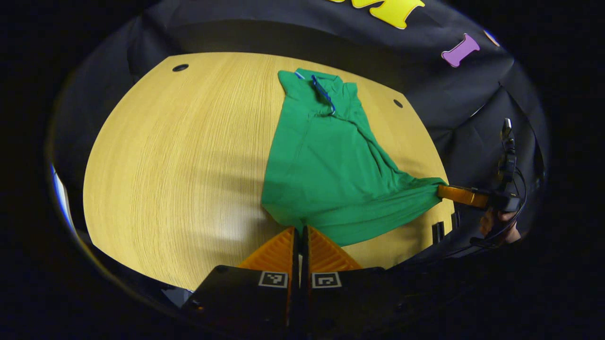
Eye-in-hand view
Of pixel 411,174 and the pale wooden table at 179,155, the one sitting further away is pixel 411,174.
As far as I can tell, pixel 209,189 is 19.1 centimeters from the camera.
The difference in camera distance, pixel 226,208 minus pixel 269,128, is -6.3 centimeters.
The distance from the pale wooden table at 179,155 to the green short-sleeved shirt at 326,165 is 25.4 centimeters.
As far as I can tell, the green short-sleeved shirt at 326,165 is 25.1 centimeters from the camera.
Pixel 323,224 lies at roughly 20.1 centimeters from the camera.
